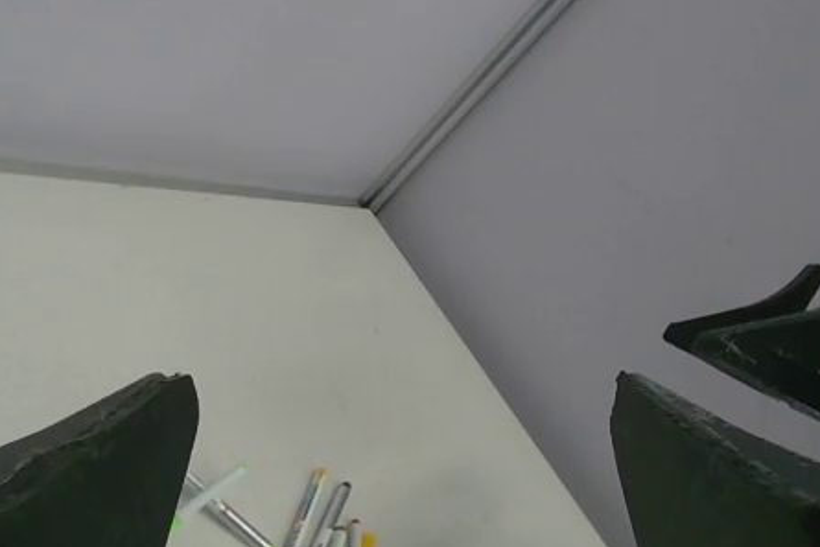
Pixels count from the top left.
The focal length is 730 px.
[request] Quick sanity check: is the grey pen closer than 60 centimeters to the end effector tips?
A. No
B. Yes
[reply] B
